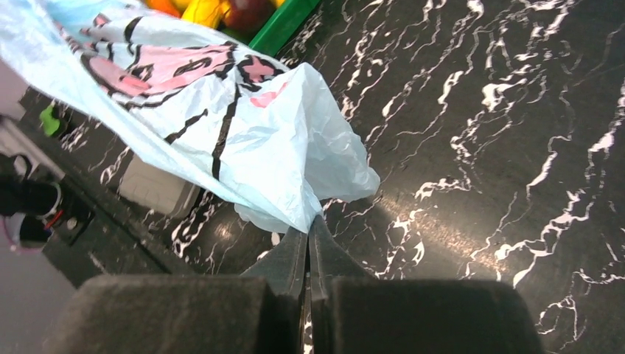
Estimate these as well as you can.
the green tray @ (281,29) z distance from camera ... 490mm
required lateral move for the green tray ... left
